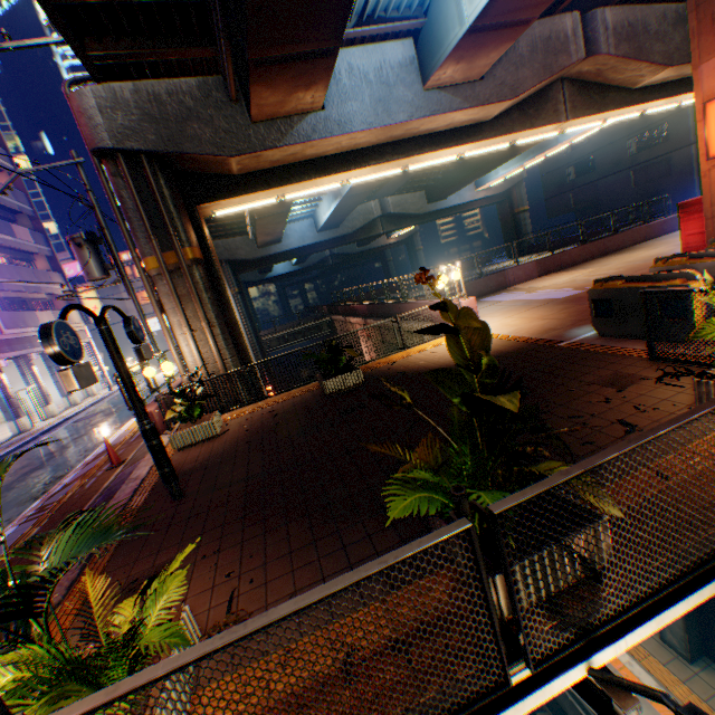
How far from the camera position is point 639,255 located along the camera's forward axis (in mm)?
16953

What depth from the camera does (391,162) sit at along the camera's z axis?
12.6 m

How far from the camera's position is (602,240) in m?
20.2

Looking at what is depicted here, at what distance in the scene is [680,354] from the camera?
5.38 m

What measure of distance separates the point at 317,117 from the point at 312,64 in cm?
211

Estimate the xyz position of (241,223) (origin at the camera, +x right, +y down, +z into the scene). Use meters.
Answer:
(-8.79, -10.15, 27.19)

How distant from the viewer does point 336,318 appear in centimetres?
3297

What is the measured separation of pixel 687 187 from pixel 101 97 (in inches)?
1734

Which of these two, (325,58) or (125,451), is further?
(125,451)

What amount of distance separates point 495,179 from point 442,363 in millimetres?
30241

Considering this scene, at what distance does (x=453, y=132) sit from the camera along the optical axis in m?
13.0

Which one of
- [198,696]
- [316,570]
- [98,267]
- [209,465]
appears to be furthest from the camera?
[98,267]

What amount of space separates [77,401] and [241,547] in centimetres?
2836

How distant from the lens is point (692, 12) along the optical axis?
1052 centimetres

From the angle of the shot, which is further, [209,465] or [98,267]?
[98,267]

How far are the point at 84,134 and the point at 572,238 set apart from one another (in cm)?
3603

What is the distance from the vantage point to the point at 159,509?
5918 millimetres

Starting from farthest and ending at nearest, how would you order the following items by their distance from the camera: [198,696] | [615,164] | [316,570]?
[615,164]
[316,570]
[198,696]

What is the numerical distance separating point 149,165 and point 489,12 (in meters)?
9.34

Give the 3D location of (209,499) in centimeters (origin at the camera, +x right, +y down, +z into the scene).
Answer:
(-238, 229, 575)

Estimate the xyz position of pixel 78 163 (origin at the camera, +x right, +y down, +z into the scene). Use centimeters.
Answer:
(-1001, -696, 1284)

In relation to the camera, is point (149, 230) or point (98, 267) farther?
point (98, 267)

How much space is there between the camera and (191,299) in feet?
35.3
